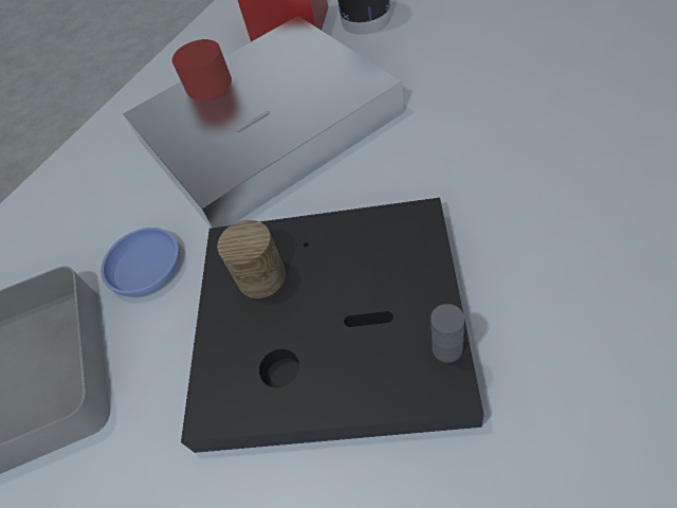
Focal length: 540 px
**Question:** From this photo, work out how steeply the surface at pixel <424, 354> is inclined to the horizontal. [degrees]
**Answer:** 0

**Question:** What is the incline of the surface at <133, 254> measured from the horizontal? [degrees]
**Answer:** 1

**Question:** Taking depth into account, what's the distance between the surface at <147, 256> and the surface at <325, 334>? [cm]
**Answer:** 19.1

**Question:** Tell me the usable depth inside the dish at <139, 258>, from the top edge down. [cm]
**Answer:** 1.1

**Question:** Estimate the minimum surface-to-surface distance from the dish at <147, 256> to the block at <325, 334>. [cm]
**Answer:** 2.9

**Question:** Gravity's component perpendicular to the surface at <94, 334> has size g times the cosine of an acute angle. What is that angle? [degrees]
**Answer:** 90

